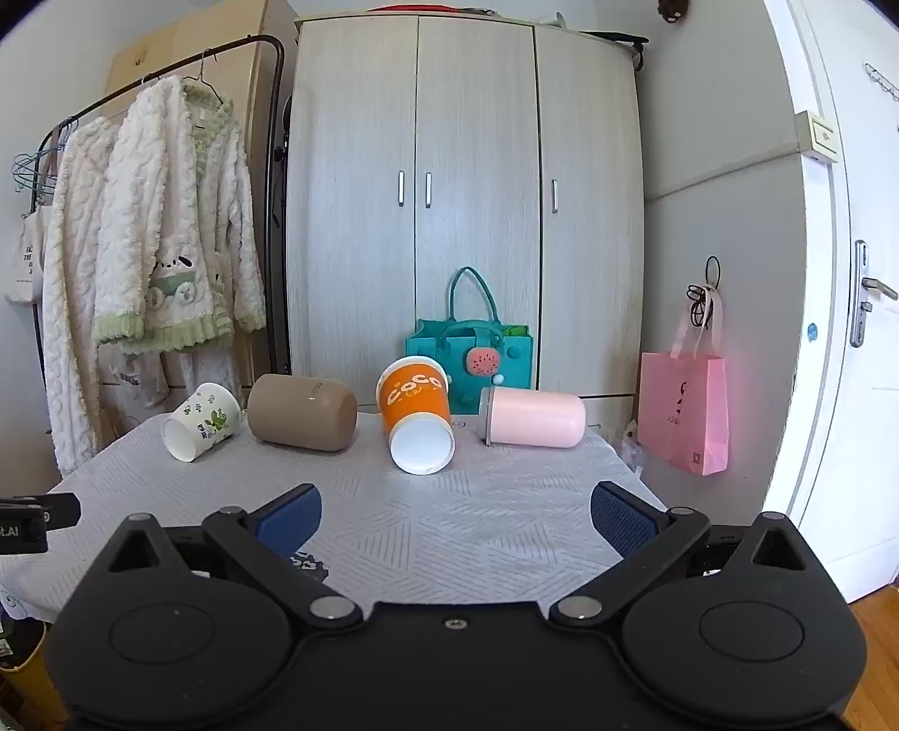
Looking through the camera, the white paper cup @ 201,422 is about 38.5 cm away.
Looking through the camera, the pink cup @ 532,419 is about 44.3 cm away.
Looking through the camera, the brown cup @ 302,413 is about 40.5 cm away.
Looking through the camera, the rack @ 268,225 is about 104.9 cm away.
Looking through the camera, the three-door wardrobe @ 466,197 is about 106.9 cm away.
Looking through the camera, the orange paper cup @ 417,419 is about 37.5 cm away.
